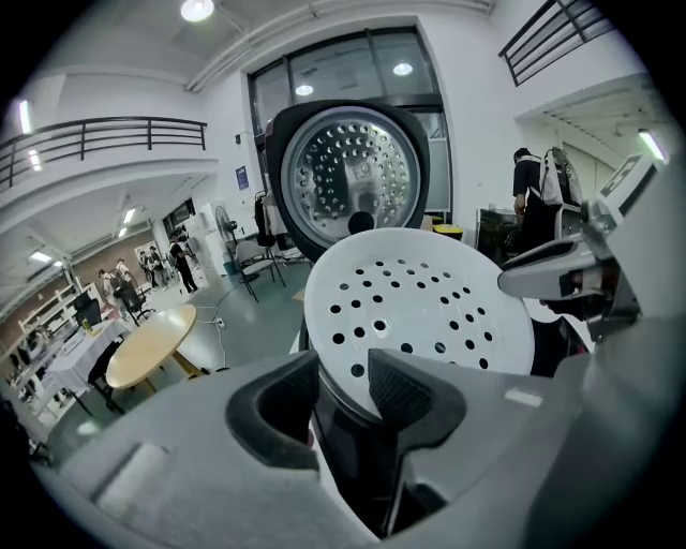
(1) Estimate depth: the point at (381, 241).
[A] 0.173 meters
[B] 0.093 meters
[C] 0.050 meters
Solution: [A]
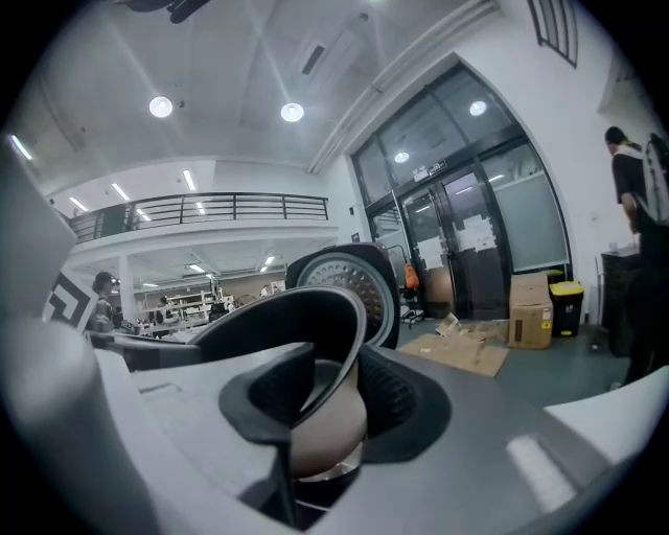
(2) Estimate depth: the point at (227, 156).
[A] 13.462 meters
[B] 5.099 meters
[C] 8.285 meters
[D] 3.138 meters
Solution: [D]
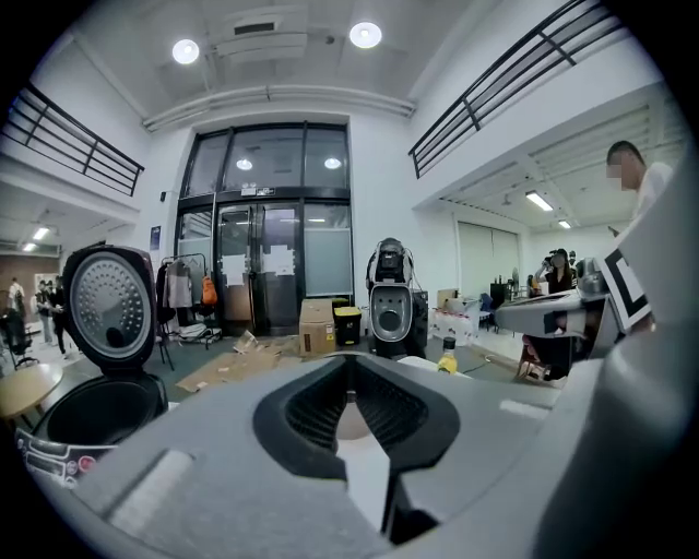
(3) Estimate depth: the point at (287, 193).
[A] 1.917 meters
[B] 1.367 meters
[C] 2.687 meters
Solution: [C]
